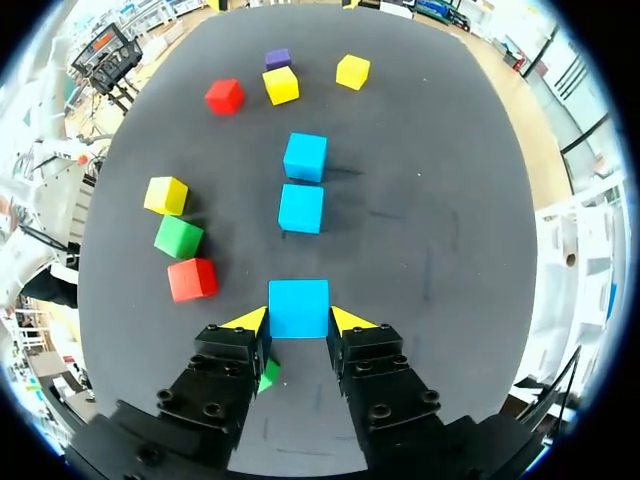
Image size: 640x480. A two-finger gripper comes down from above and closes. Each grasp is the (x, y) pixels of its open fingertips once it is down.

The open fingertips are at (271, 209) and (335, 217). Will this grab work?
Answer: Yes

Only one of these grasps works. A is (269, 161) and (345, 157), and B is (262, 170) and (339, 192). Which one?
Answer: A

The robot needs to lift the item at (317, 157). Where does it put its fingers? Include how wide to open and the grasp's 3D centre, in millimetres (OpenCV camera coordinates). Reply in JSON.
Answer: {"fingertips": [[278, 158], [336, 168]], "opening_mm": 53, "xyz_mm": [1, -62, 180]}

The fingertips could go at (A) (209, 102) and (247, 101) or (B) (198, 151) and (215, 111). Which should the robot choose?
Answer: A

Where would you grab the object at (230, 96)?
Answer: [[203, 102], [257, 98]]

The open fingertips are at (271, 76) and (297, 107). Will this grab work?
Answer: Yes

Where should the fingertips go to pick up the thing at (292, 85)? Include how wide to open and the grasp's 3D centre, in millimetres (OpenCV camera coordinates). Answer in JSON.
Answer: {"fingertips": [[258, 97], [303, 84]], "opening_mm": 53, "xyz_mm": [-28, -161, 200]}

